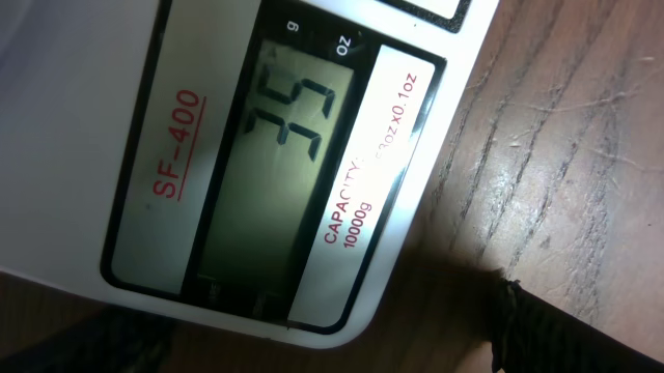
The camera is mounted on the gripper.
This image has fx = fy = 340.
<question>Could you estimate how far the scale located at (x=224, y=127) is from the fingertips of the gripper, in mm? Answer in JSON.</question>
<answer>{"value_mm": 57}</answer>
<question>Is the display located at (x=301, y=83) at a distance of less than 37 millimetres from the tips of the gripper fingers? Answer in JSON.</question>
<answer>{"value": false}</answer>
